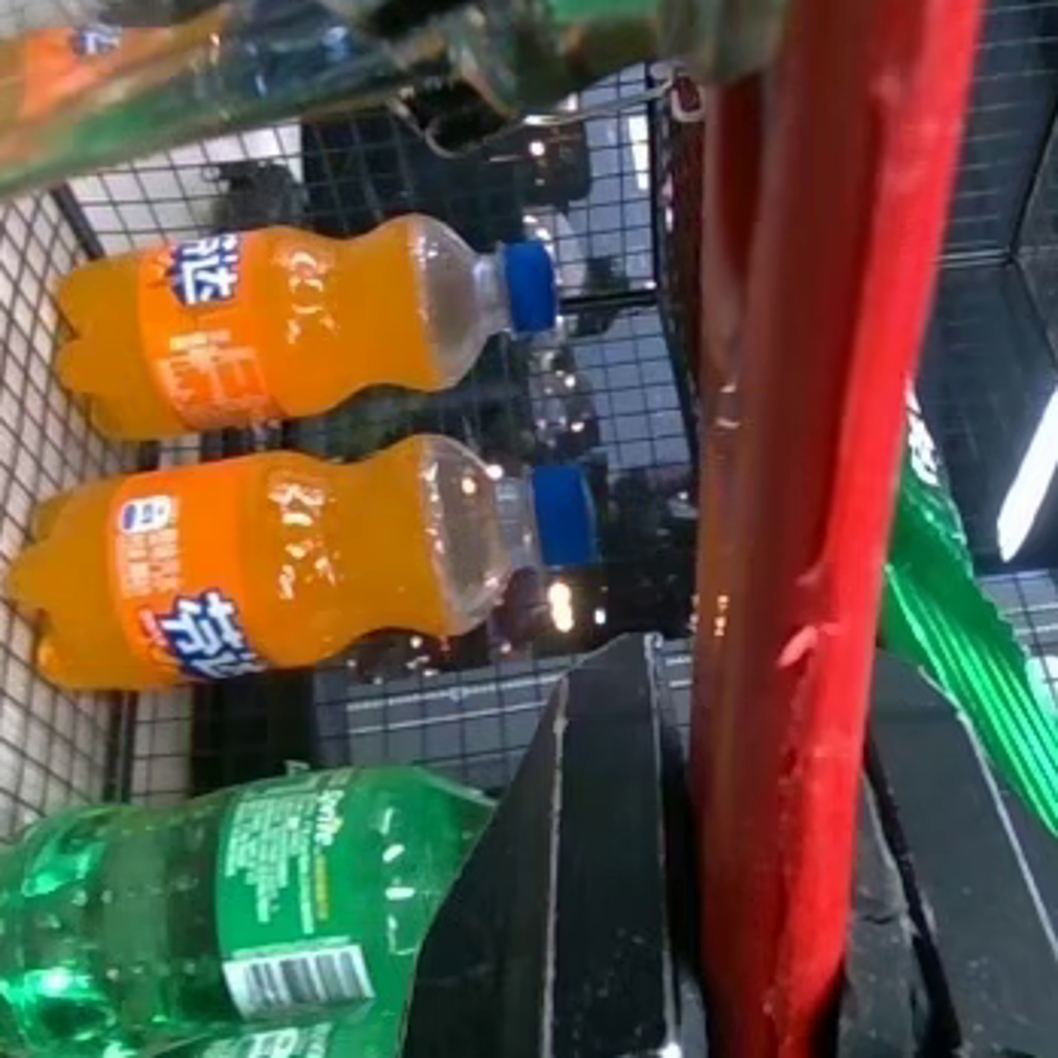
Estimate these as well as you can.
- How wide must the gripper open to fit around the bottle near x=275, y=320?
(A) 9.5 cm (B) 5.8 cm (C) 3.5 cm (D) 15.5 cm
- B
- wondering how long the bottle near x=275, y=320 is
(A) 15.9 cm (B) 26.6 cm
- A
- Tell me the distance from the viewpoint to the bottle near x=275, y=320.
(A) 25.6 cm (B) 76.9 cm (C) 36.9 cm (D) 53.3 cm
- C
